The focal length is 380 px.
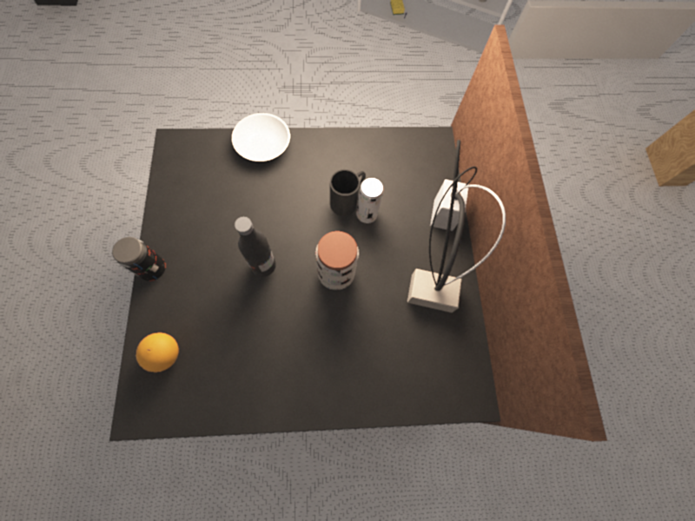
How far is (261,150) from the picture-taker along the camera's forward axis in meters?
1.029

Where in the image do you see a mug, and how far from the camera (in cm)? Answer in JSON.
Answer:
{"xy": [345, 186], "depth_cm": 96.9}

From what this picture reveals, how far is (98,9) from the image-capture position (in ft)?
6.564

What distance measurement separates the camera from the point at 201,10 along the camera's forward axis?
2.030 meters

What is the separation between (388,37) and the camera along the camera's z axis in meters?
2.022

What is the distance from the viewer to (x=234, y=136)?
100.4cm

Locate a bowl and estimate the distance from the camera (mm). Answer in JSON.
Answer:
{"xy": [261, 137], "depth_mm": 1043}

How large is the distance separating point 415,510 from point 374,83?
6.025ft

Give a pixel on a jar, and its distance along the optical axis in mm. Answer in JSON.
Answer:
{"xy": [138, 259], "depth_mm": 795}

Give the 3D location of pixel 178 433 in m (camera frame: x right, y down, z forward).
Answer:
(-0.350, 0.359, 0.793)

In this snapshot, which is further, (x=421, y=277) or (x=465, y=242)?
(x=465, y=242)

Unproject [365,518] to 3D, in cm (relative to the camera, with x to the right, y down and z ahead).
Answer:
(6.0, 86.3, 128.0)

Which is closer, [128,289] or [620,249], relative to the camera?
[128,289]

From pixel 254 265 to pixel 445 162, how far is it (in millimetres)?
584

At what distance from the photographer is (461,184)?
90.5 cm

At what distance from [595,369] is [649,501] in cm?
45.3

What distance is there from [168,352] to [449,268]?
1.982 ft

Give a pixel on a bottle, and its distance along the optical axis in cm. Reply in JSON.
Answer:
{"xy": [254, 248], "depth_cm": 76.9}

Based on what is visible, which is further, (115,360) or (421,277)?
(115,360)

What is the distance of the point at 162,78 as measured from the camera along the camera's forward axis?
1.867 metres

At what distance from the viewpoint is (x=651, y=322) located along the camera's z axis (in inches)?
61.16
